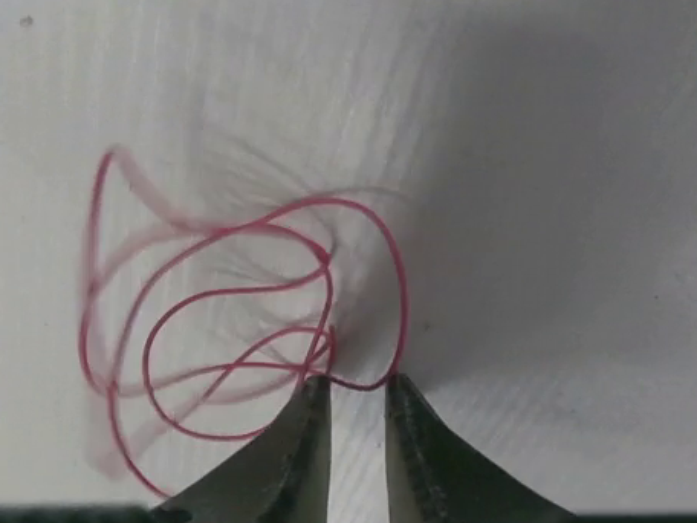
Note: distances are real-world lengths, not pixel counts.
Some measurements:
So how far is the point at [430, 17] from the point at [58, 22]? Roughly is fine.
Answer: 72 mm.
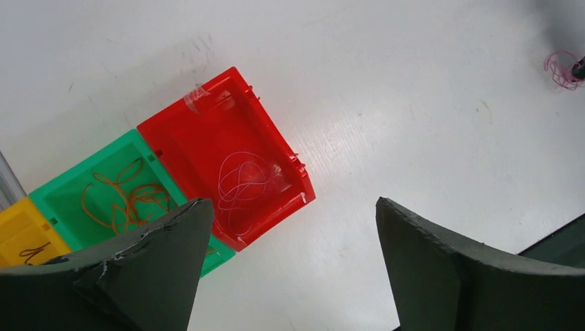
So how far is the point at [129, 312] from the point at [53, 87]? Roughly is fine.
Answer: 403 mm.
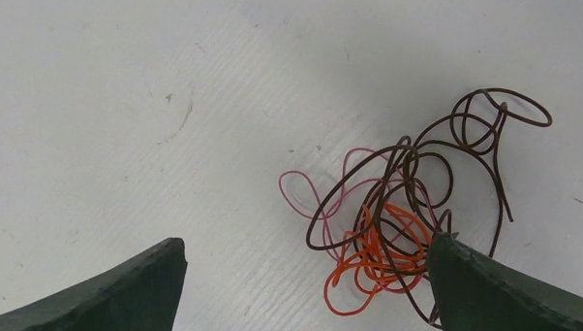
So how far is the point at [392, 142] from the point at [531, 269]? Roughly is fine.
Answer: 102 mm.
